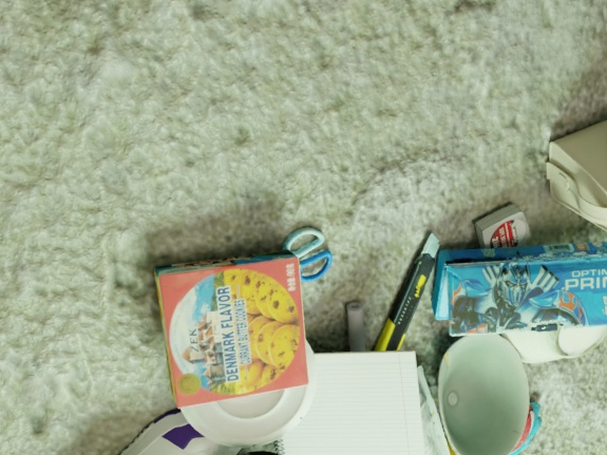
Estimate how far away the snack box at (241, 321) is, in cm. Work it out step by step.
Opposite edges: (164, 337), (303, 318)
Actual size across the line of sight ≈ 14.4 cm
Size in pixels = sqrt((303 - 164)^2 + (337 - 318)^2) = 140 px
Focal length ≈ 970 px
Depth = focal length * actual size / size in pixels = 970 * 14.4 / 140 = 99.8 cm
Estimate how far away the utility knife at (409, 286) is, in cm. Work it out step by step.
Opposite edges: (436, 235), (384, 351)
Actual size across the line of sight ≈ 14.9 cm
Size in pixels = sqrt((436 - 384)^2 + (351 - 235)^2) = 127 px
Depth = focal length * actual size / size in pixels = 970 * 14.9 / 127 = 113.8 cm
